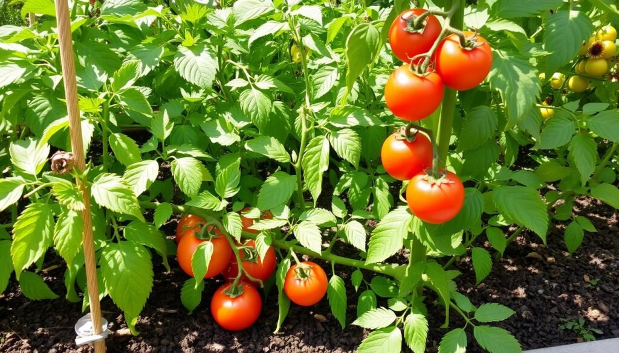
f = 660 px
Edge to edge, the ripe red tomato at column 413, row 93 spans 5.9 centimeters.
Edge to edge, the white plastic plant marker spans 4.7 centimeters.
Edge to edge, the green leaf at column 127, row 277 spans 6.6 centimeters.
The overall length of the cluster of red tomatoes at column 423, row 101 works out to 21.4 centimeters.
